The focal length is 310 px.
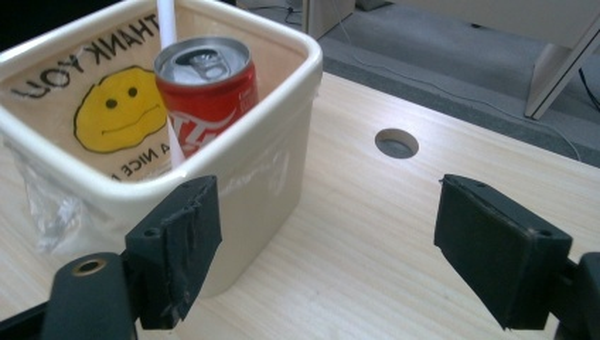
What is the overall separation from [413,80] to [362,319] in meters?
1.53

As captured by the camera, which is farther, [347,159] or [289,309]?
[347,159]

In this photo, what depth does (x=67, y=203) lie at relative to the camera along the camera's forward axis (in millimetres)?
171

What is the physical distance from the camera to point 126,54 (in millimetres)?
238

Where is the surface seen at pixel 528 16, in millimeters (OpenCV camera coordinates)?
(883, -592, 1178)

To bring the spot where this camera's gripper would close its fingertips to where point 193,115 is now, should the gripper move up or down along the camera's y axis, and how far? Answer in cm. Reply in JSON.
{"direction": "up", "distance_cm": 3.6}

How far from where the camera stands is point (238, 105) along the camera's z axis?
17.2cm

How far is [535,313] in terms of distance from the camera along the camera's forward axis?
2.68 inches

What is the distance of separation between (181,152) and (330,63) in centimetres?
152.4

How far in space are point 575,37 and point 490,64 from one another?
53.9 cm

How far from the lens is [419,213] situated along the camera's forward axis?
0.957 feet

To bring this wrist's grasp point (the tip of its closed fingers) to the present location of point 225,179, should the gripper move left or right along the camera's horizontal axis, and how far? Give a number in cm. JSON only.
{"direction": "left", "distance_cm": 4.5}

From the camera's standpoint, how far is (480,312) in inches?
9.26

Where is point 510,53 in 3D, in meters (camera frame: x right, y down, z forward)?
(1.226, -0.679, 1.776)

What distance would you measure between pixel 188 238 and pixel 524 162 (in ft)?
1.26

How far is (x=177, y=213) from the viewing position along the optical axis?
0.238 ft

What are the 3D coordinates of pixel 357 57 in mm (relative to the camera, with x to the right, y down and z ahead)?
(313, -609, 1663)

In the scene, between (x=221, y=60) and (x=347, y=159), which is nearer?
(x=221, y=60)

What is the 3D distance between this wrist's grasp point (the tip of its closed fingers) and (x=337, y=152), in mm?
232

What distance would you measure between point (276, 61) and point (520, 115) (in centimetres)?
157.8

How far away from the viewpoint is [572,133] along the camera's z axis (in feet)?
4.40

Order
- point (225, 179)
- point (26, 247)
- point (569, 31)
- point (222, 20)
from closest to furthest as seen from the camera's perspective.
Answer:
point (225, 179) → point (222, 20) → point (26, 247) → point (569, 31)

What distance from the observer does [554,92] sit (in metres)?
1.29

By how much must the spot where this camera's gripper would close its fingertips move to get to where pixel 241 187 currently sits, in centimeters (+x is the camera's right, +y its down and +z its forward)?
(-4.1, 0.3, 5.7)

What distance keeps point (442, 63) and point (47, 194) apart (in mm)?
1855

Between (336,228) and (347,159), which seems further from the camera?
(347,159)

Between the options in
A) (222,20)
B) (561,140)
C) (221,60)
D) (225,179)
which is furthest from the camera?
(561,140)
